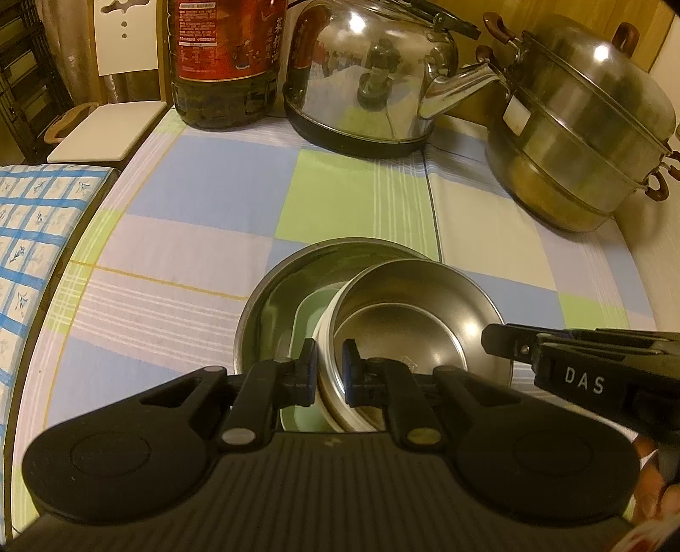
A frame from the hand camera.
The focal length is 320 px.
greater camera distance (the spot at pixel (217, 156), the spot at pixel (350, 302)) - the spot at pixel (217, 156)
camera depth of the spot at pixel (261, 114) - 0.410 m
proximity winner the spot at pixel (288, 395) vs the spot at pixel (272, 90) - the spot at pixel (288, 395)
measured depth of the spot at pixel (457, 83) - 0.281 m
